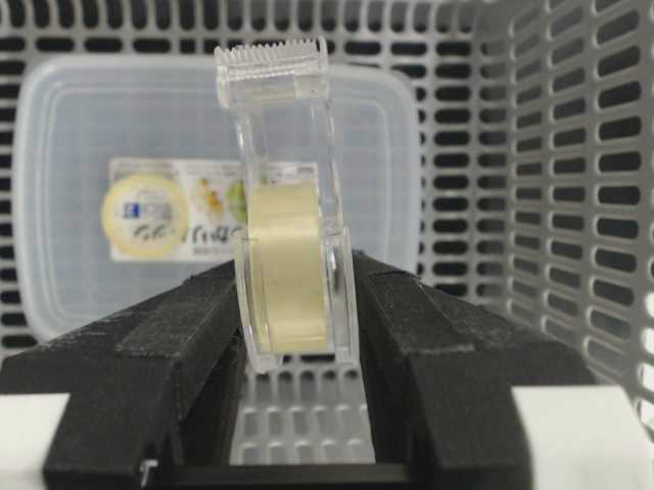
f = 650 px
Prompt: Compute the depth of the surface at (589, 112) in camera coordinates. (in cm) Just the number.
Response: 33.8

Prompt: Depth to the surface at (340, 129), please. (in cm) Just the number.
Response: 34.6

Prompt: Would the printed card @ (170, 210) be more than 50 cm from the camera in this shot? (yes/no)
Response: no

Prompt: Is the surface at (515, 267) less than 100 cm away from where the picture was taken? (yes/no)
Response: yes

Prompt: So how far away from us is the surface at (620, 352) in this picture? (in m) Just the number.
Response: 0.320

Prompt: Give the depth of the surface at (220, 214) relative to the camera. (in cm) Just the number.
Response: 34.5

